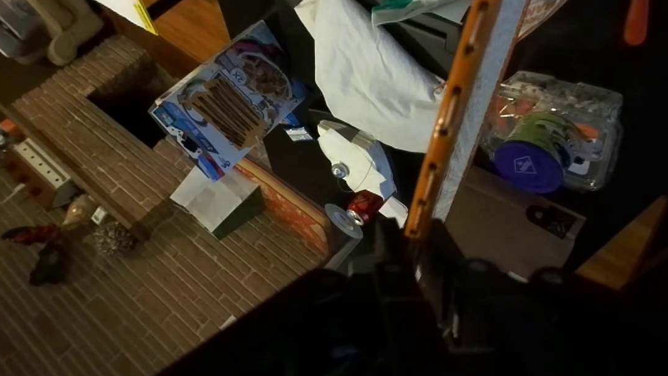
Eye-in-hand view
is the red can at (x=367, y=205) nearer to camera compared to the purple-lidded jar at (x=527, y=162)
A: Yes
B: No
B: No
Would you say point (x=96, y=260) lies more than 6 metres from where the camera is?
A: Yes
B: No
B: No
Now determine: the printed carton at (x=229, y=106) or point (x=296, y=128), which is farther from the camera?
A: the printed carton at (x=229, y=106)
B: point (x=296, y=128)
B: point (x=296, y=128)
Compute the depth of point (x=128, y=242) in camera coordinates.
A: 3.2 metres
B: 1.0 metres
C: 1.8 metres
A: 3.2 metres
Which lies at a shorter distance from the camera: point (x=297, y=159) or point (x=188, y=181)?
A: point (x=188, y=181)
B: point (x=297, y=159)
B: point (x=297, y=159)
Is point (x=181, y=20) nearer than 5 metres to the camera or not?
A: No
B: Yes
B: Yes
